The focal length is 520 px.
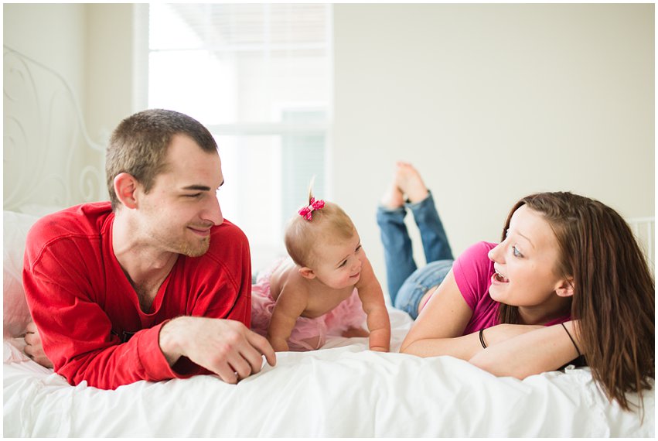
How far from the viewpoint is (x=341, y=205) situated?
325cm

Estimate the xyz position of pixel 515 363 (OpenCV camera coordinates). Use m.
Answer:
(0.38, 0.29, 1.08)

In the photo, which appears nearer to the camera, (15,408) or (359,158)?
(15,408)

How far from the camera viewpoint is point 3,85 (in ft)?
7.91

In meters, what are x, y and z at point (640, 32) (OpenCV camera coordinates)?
(1.84, -1.11, 3.09)

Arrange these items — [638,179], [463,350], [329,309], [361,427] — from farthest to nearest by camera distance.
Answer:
[638,179], [329,309], [463,350], [361,427]

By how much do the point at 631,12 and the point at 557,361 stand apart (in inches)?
111

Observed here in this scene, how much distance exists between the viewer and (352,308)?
5.86 ft

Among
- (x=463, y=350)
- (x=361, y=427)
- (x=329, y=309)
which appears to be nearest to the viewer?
(x=361, y=427)

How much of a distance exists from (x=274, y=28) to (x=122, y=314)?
8.26 feet

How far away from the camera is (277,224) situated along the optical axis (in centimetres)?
337

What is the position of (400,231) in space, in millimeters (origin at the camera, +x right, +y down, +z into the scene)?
(332, 52, 2418)

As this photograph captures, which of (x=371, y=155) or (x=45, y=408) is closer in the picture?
(x=45, y=408)

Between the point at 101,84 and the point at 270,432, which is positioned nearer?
the point at 270,432

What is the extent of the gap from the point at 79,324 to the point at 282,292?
562 mm

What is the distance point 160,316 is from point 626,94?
301cm

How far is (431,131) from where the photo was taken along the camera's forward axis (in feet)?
10.5

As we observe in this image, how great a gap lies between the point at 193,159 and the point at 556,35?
9.11ft

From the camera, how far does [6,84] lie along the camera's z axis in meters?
2.45

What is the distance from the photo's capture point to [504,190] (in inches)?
124

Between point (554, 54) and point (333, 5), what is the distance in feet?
4.48

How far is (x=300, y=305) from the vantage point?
1.50 meters

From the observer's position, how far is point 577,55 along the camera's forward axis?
3125 mm
